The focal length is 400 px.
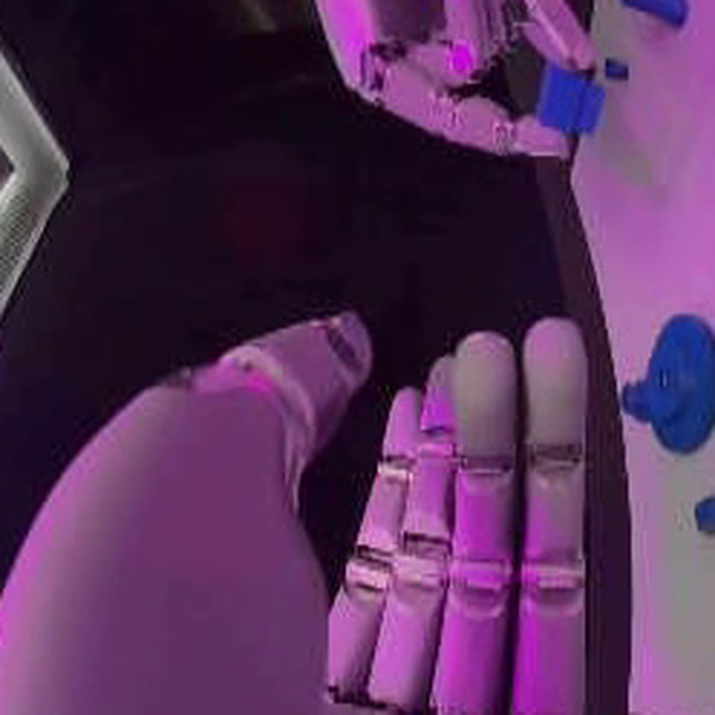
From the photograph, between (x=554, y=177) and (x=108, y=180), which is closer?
(x=554, y=177)

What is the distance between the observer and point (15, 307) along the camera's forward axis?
1.130m

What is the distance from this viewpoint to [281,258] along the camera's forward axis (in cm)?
93.8

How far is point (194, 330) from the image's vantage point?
88.2cm

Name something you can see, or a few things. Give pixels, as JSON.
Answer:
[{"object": "small blue block", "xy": [569, 102]}]

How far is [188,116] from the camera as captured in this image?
139.9 cm

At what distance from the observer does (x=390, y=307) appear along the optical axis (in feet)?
2.678

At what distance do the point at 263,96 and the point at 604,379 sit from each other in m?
1.403

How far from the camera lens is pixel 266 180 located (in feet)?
3.592

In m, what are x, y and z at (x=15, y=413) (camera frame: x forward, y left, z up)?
(0.884, 1.019, -0.079)

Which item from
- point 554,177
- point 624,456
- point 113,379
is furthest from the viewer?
point 113,379

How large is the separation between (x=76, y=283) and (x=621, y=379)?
1.396 meters

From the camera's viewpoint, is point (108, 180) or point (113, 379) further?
point (108, 180)

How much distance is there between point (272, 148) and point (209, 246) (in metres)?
0.349

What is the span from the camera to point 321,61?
127.8 cm

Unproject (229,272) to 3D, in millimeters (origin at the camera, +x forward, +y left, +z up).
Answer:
(948, 312, 179)

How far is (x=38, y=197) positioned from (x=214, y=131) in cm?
88.6

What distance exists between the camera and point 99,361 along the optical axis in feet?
2.961
